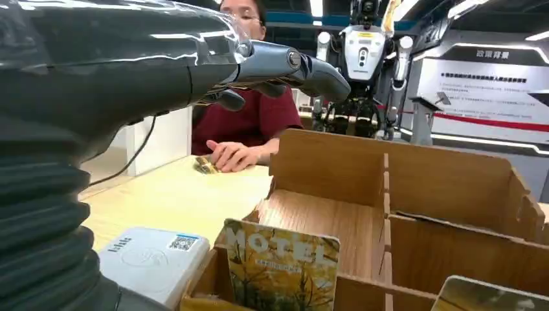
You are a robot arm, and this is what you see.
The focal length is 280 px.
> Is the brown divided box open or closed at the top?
The brown divided box is open at the top.
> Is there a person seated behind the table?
Yes, a person is seated behind the table.
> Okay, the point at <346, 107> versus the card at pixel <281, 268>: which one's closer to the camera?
the card at pixel <281, 268>
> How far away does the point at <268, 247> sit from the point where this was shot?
12.9 centimeters
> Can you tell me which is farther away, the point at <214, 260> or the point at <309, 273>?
the point at <214, 260>
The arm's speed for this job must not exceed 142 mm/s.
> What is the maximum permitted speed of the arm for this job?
The maximum permitted speed of the arm is 142 mm/s.
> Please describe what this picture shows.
A dark robotic hand or arm extends over a table bearing a brown divided box, while a person sits behind the table and a robot stands in the background.
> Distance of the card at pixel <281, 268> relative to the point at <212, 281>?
5.1 centimeters
